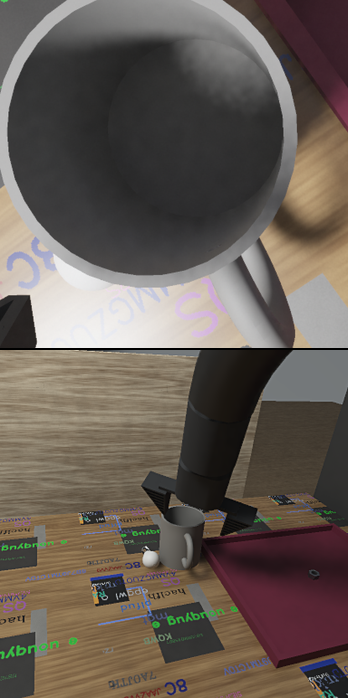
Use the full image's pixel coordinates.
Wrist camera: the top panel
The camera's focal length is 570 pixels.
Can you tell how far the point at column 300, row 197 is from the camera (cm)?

Approximately 20.9 cm.

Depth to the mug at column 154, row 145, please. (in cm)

Depth: 21.4 cm.

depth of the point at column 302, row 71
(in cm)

About 20.5 cm from the camera.

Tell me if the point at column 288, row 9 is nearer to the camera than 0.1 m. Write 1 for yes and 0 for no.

0

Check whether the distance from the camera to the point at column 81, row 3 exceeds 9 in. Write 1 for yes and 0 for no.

0

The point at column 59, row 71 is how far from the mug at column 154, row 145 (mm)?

Approximately 64 mm.

